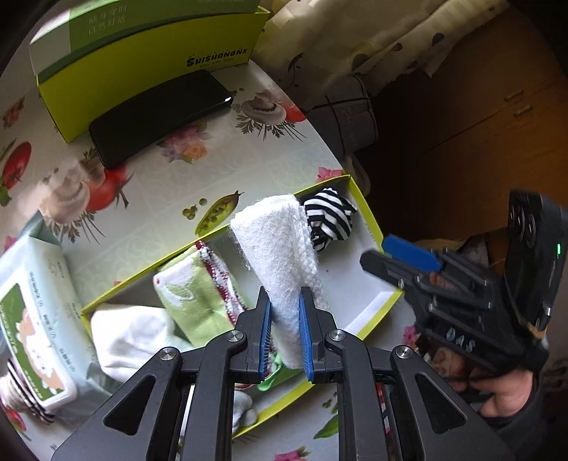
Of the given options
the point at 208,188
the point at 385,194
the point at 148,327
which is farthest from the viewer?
the point at 385,194

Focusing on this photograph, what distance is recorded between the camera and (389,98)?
627 mm

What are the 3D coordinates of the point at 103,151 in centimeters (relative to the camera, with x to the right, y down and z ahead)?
(-17.5, -8.4, 14.7)

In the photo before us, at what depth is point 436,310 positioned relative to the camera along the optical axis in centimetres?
9.5

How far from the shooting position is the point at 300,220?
11.9cm

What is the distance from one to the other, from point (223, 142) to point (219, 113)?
0.04 metres

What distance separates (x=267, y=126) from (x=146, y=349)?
0.835 ft

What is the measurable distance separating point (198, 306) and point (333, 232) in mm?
131

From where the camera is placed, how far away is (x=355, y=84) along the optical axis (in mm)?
514

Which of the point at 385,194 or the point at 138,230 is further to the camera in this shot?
the point at 385,194

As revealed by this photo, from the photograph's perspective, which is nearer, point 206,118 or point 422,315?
point 422,315

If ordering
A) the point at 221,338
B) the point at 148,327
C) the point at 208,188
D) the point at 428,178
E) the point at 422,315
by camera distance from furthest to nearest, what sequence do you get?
1. the point at 428,178
2. the point at 208,188
3. the point at 148,327
4. the point at 422,315
5. the point at 221,338

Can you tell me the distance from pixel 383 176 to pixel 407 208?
0.18m

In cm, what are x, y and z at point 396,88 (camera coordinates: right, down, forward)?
(41.4, -54.6, 57.6)

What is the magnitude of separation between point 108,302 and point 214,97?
0.764 feet

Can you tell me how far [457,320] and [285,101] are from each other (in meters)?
0.30

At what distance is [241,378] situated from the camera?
65mm

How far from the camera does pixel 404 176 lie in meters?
0.79

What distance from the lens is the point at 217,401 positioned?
0.05m

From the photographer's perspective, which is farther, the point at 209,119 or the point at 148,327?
the point at 209,119

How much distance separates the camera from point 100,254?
142 mm

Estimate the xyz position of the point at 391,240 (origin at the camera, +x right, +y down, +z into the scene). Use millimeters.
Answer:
(100, 3, 184)

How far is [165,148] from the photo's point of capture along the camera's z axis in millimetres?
183
